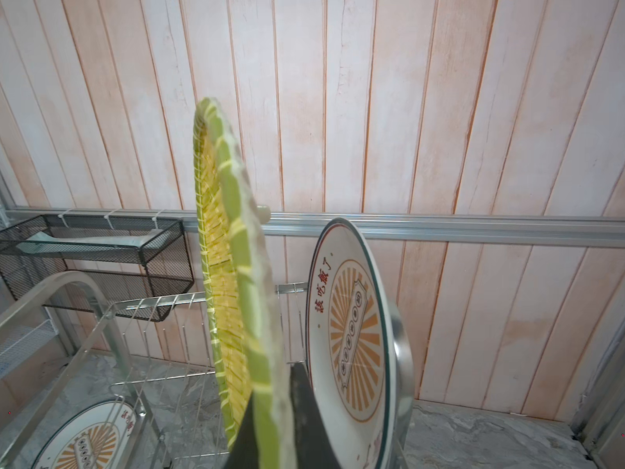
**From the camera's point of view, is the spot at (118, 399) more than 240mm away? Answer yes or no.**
Yes.

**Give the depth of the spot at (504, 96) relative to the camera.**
About 38.8cm.

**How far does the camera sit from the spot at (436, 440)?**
About 51.9cm.

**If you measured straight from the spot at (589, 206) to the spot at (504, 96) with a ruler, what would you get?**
About 19.6cm.

